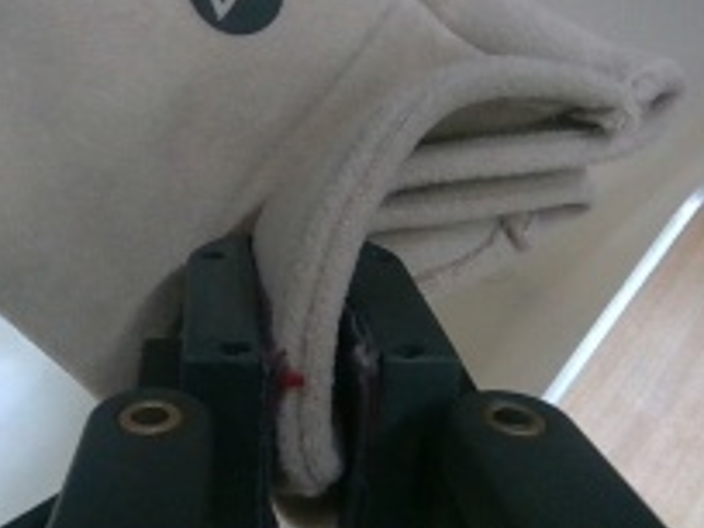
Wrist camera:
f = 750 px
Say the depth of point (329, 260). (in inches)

around 3.5 inches

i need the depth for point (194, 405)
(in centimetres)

around 7.2 centimetres

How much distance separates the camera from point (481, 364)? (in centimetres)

around 22.4 centimetres

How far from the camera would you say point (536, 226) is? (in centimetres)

around 14.0 centimetres

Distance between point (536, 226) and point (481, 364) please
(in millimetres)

around 91 millimetres

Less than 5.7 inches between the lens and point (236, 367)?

yep

